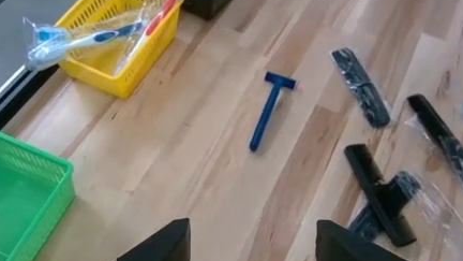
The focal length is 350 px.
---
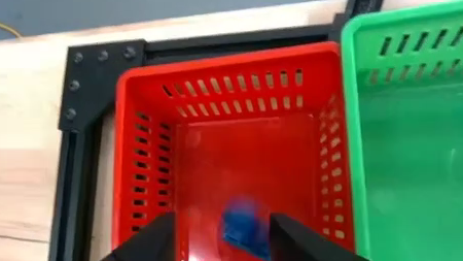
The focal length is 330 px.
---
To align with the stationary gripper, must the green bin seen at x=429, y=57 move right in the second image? no
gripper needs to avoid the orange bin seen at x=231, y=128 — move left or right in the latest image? left
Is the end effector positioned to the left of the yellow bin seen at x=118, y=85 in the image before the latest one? no
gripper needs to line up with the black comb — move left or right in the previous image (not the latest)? right
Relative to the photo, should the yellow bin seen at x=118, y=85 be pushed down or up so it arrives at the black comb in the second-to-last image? down
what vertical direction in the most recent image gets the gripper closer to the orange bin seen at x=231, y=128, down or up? up
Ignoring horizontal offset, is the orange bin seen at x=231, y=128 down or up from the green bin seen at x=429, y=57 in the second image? down
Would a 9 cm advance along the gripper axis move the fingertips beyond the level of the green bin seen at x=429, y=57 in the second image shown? yes
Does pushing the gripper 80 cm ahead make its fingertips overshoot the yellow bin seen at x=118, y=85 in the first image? yes
